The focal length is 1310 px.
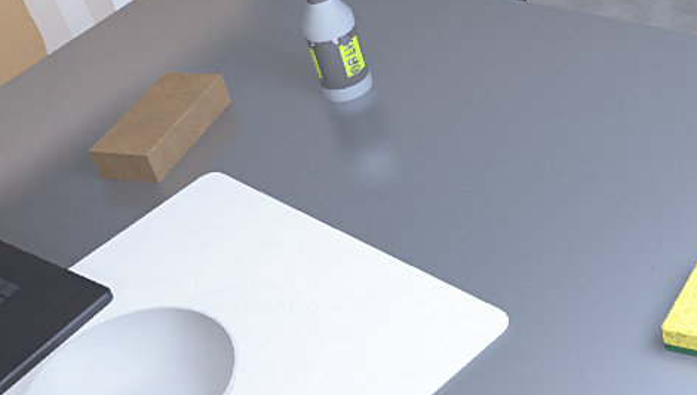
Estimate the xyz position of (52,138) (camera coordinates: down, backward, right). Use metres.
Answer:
(-0.067, -1.496, -0.339)

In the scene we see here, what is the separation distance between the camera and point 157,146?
134.9 centimetres

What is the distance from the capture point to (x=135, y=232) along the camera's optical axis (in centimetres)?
129.0

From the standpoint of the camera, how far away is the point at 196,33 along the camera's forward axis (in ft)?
5.305

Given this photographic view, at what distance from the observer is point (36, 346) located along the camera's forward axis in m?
1.162

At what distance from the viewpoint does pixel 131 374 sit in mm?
1101

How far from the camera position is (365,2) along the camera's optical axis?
61.54 inches

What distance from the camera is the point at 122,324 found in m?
1.110

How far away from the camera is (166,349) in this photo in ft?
3.616

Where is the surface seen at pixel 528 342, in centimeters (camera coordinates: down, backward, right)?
(11.3, -102.1, 14.0)

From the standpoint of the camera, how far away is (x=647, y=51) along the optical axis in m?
1.311
